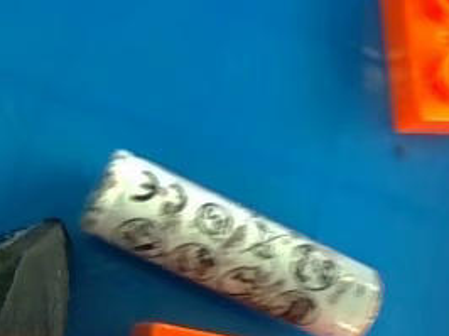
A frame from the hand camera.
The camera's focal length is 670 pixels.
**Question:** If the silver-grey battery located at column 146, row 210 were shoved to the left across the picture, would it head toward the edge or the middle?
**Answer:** the edge

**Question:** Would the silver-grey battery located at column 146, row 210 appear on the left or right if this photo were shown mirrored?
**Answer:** right

